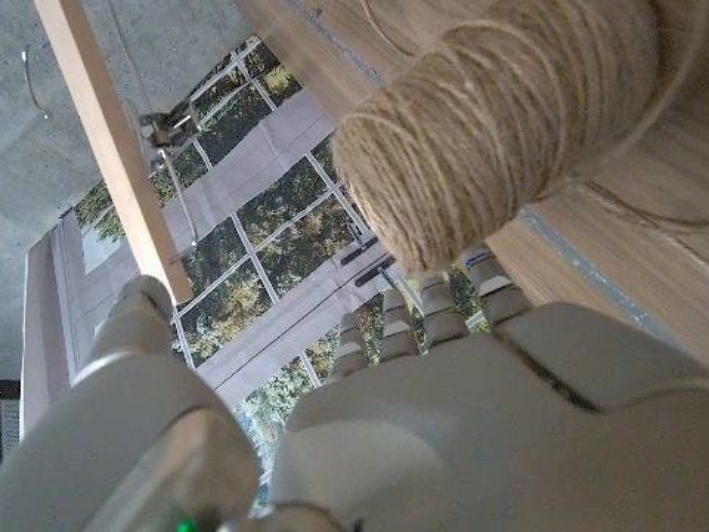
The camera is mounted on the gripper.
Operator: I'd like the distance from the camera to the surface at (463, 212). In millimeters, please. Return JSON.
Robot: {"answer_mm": 113}
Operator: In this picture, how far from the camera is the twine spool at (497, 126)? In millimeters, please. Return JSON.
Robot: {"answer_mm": 106}
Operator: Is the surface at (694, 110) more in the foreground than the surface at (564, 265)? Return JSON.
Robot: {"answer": true}
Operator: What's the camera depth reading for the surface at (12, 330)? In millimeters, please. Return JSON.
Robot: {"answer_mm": 1123}
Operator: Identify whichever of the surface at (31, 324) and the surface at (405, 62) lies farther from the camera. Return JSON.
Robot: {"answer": "surface at (31, 324)"}
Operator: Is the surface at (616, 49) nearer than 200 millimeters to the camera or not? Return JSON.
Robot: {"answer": true}
